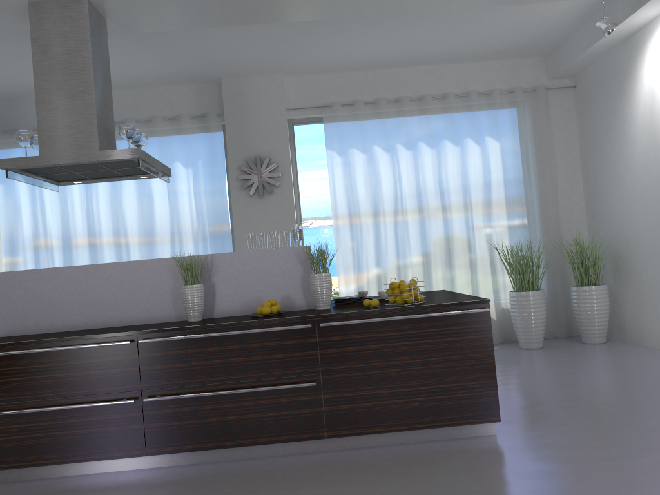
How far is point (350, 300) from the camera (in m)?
4.229
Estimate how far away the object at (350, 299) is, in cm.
423.9
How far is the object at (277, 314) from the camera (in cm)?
377.8
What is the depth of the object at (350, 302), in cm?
423.9
